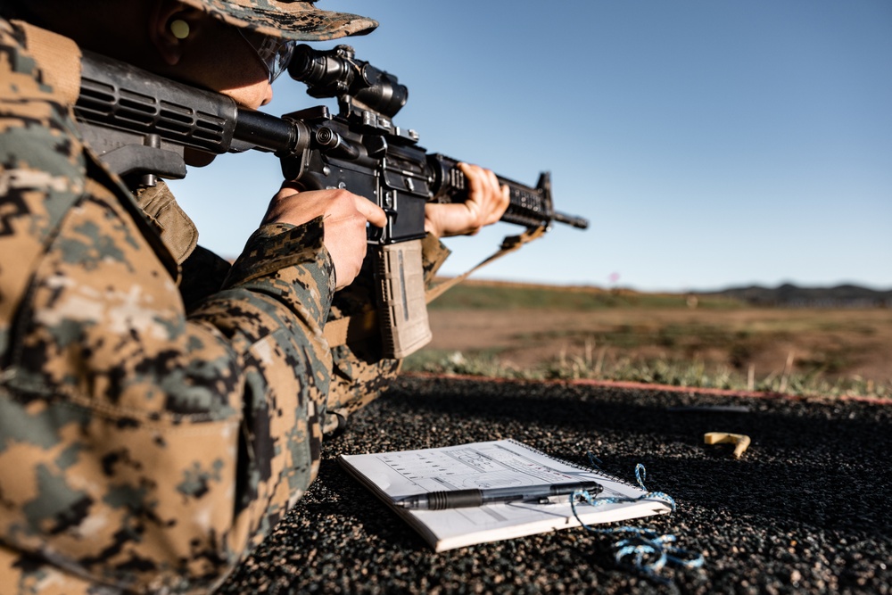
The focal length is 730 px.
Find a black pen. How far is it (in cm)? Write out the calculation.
Location: (493, 496)
Edge pixels: (393, 503), (600, 485)
Size in pixels = sqrt((600 - 393)**2 + (503 - 485)**2) = 208 px
Physical size ~ 14.1 cm
Distance = focal length * physical size / size in pixels = 730 * 14.1 / 208 = 49.5 cm
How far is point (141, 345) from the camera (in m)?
0.354
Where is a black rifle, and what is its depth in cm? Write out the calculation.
Location: (307, 156)
Edge pixels: (82, 78), (582, 227)
Size in pixels = sqrt((582 - 82)**2 + (227 - 78)**2) = 522 px
Physical size ~ 50.3 cm
Distance = focal length * physical size / size in pixels = 730 * 50.3 / 522 = 70.3 cm
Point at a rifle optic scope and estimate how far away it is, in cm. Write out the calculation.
Location: (347, 78)
Edge pixels: (292, 58), (406, 100)
Size in pixels = sqrt((406 - 292)**2 + (100 - 58)**2) = 121 px
Physical size ~ 12.1 cm
Distance = focal length * physical size / size in pixels = 730 * 12.1 / 121 = 73.0 cm
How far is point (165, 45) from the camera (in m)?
0.495
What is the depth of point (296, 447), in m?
0.426
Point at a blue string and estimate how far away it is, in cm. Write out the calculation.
Location: (640, 541)
Edge pixels: (575, 491), (697, 567)
Size in pixels = sqrt((697 - 575)**2 + (567 - 491)**2) = 144 px
Physical size ~ 8.8 cm
Distance = focal length * physical size / size in pixels = 730 * 8.8 / 144 = 44.6 cm
